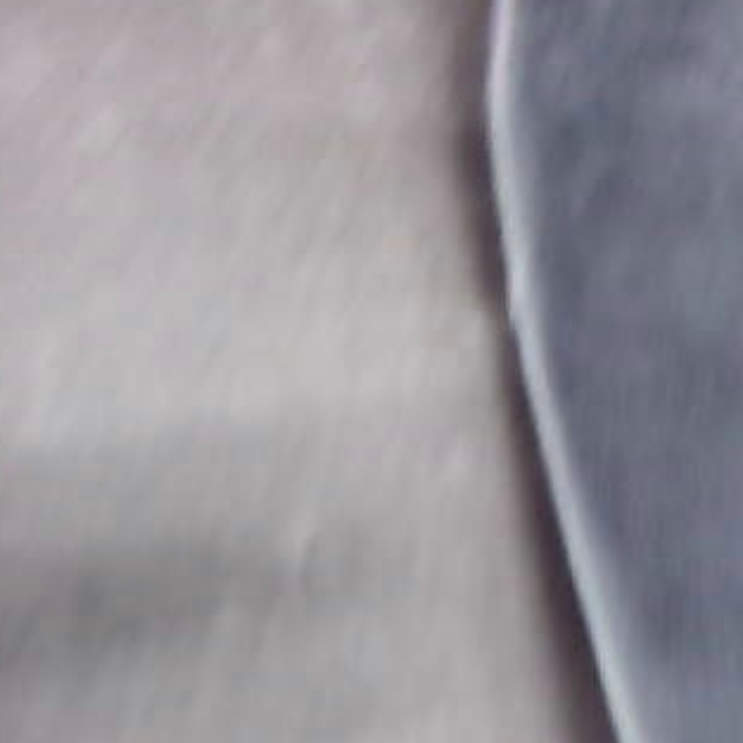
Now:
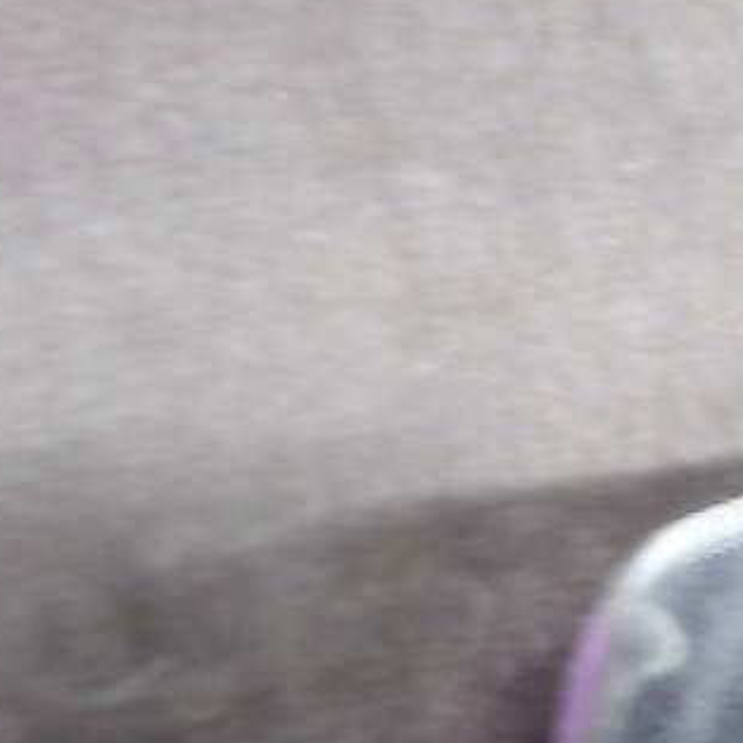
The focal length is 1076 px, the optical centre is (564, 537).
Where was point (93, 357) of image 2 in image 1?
out of view
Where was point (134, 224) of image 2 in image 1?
out of view
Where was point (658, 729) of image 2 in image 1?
[577, 28]
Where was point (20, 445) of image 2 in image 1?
out of view
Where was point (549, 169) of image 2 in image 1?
out of view
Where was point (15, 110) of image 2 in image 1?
out of view
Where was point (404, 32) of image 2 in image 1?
out of view
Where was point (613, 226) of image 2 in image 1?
out of view
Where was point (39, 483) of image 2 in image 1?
out of view
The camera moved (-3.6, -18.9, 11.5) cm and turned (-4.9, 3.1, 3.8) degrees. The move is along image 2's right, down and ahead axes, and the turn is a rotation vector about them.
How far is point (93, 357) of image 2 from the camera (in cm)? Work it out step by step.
Same point in image 1: out of view, so can't triangulate
Depth by eye ≈ 13.4 cm
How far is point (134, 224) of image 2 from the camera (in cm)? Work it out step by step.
Same point in image 1: out of view, so can't triangulate
Depth by eye ≈ 13.8 cm
